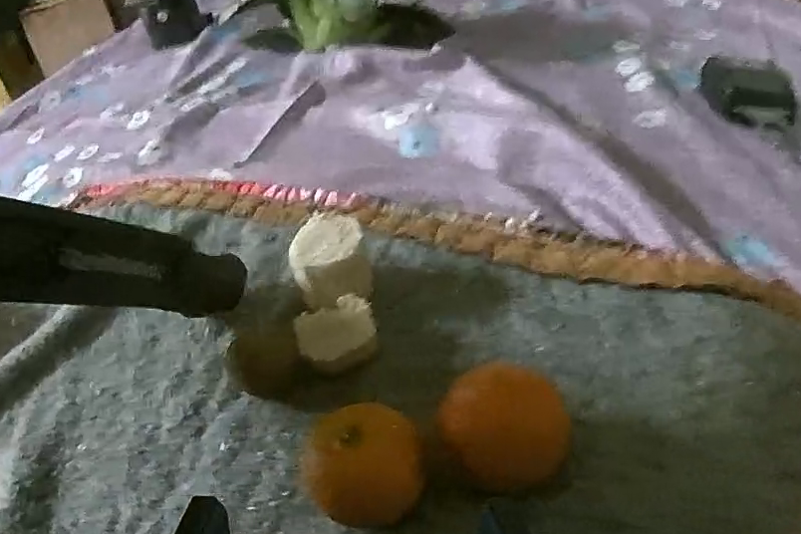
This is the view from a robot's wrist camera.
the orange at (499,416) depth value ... 15 cm
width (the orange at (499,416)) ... 3 cm
